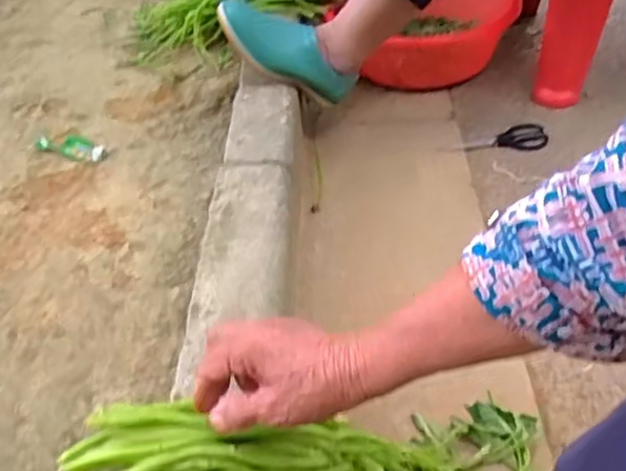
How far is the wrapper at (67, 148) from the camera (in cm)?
99.6
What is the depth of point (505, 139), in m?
1.04
